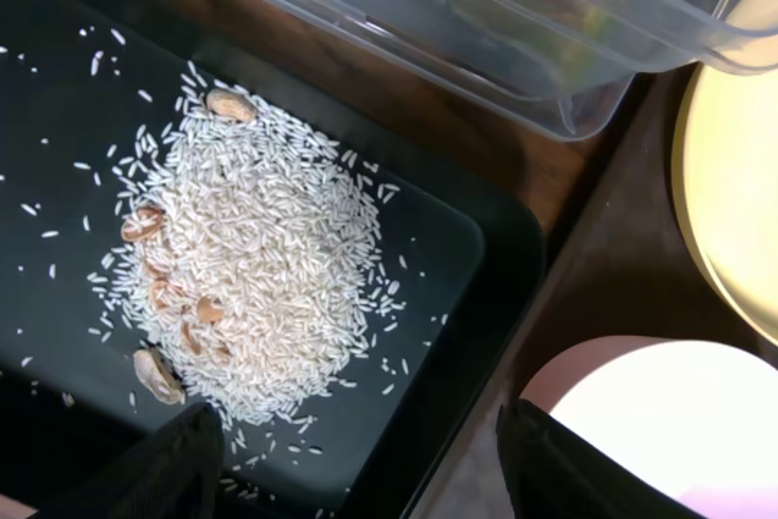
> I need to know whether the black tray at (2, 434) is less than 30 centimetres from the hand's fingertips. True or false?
True
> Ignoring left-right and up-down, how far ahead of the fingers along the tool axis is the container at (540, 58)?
12.8 centimetres
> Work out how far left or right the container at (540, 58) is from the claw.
7.3 centimetres to the right
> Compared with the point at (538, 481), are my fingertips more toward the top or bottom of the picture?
Top
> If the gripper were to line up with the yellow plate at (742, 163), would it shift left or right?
Right
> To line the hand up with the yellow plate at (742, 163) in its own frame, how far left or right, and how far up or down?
17.1 centimetres to the right and 2.1 centimetres up
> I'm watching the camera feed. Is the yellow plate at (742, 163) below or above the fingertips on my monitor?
Above
